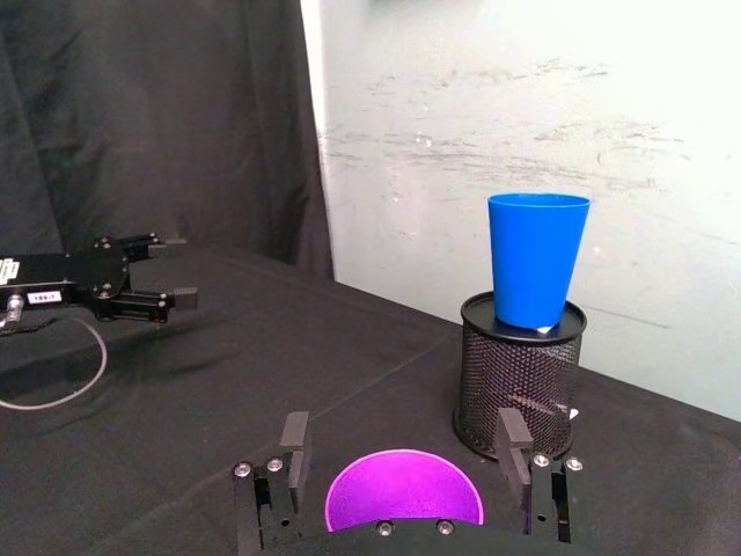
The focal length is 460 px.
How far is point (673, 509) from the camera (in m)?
0.277
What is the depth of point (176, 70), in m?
0.814
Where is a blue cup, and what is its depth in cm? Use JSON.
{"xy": [536, 228], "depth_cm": 27.4}
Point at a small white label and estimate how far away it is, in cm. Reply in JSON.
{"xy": [39, 298], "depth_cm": 35.3}
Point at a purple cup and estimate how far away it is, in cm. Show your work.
Pixel: (391, 483)
Opposite edges: (329, 492), (473, 485)
Size in pixels = √((473 - 329)² + (492 - 485)²) = 144 px
Real size ≈ 6.1 cm
Distance from the camera = focal length × real size / size in pixels = 460 × 6.1 / 144 = 19.5 cm
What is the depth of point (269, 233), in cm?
101.9
